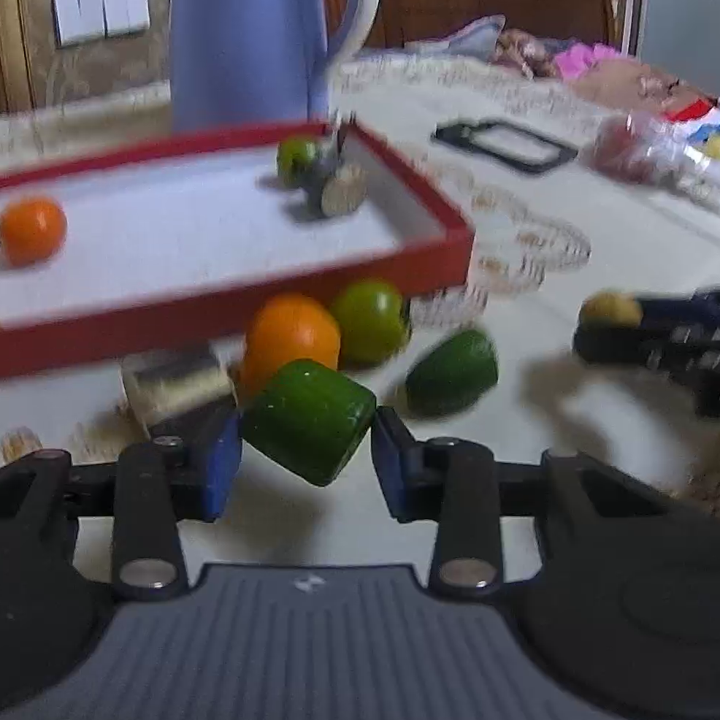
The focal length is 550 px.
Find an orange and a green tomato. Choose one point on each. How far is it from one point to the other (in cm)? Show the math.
Orange: at (289, 328), depth ≈ 19.8 cm
Green tomato: at (370, 312), depth ≈ 22.6 cm
Gap in the image plane ≈ 3.3 cm
Depth gap = 22.6 − 19.8 = 2.8 cm
Distance = √(gap in the image plane² + depth gap²) = √(3.3² + 2.8²) = 4.3 cm
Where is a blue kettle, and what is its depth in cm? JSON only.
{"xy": [253, 52], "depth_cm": 41.7}
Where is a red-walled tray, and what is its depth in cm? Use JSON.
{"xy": [184, 230], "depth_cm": 33.4}
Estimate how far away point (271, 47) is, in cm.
42.0
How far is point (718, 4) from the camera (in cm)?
226.6
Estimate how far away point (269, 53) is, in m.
0.421
